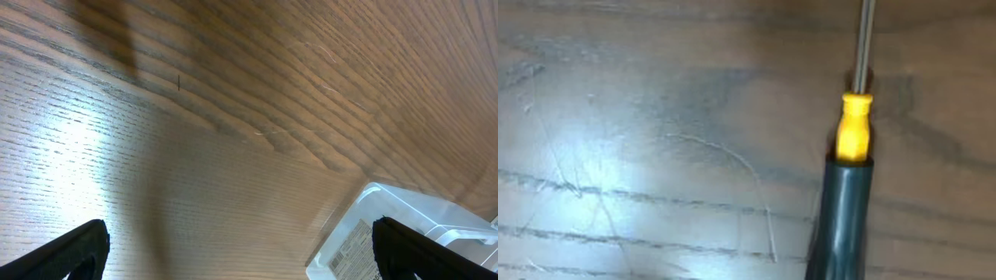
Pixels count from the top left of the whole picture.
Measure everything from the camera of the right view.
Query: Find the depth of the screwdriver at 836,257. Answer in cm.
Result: That's 18.1 cm.
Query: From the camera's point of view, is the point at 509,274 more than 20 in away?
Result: Nope
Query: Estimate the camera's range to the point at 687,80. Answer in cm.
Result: 18.3 cm from the camera.
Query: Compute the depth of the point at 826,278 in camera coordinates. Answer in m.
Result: About 0.185 m.
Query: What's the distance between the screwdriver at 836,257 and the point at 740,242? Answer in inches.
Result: Close to 1.6 in.
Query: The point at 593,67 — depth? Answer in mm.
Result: The depth is 183 mm.
